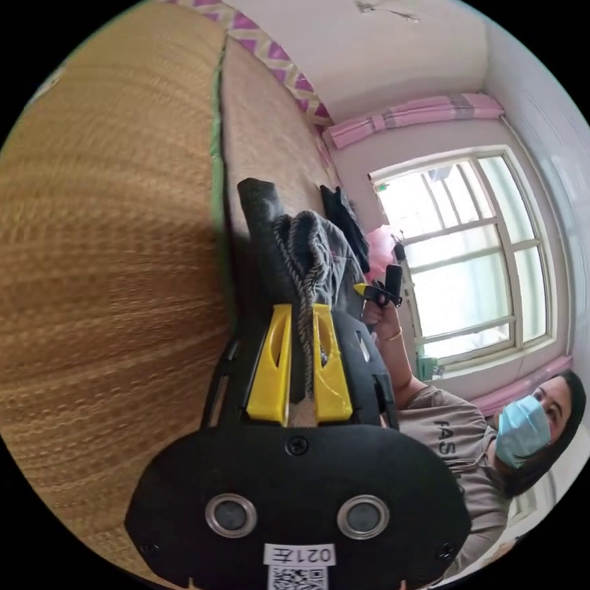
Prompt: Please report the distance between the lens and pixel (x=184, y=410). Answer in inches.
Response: 5.8in

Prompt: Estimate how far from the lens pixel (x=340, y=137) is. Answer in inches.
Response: 64.4in

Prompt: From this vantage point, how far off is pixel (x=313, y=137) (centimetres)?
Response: 132.2cm

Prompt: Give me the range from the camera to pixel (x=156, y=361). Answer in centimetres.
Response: 13.9cm

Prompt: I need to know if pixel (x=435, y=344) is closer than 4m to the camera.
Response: Yes

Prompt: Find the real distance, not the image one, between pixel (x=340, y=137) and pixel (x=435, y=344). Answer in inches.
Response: 103.1in

